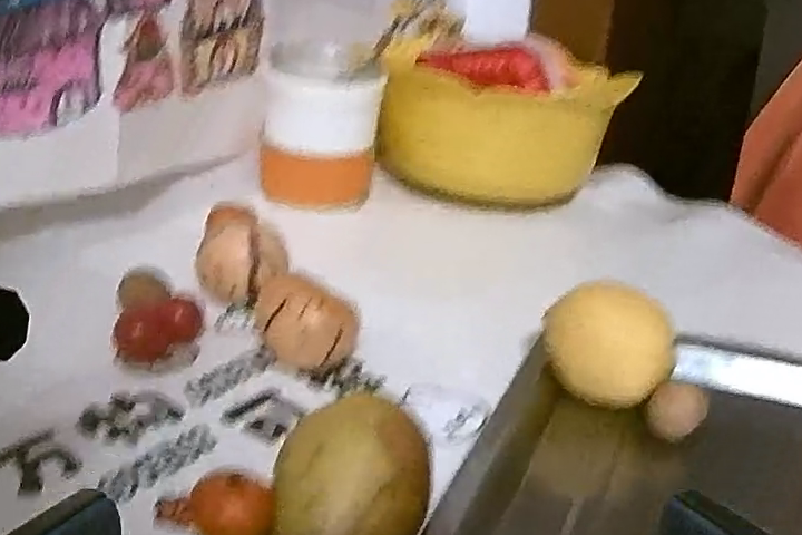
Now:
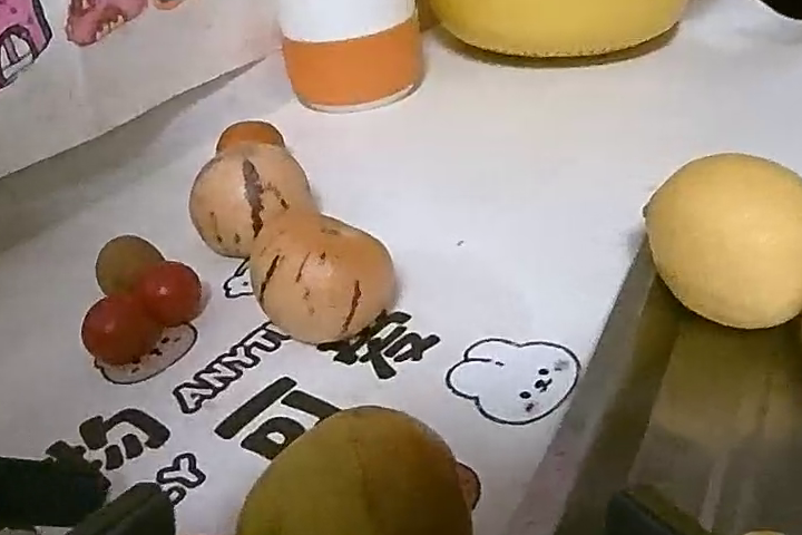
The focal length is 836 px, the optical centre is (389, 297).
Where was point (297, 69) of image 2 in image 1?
[268, 169]
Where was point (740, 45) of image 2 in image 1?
[626, 213]
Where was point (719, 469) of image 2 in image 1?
[582, 484]
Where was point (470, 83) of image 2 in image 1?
[404, 208]
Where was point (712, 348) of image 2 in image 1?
[580, 417]
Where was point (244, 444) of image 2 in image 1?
[244, 428]
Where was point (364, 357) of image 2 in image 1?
[331, 384]
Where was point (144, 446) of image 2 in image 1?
[164, 418]
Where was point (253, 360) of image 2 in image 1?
[246, 374]
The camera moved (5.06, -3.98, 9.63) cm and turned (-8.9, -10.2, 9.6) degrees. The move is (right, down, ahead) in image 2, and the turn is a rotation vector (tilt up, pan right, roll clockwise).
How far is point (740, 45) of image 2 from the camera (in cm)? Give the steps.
In image 1: (626, 213)
Lens distortion: too large to triangulate
Depth by eye ~ 48.3 cm
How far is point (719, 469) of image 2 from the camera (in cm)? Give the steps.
In image 1: (582, 484)
Lens distortion: too large to triangulate
Depth by eye ~ 21.0 cm
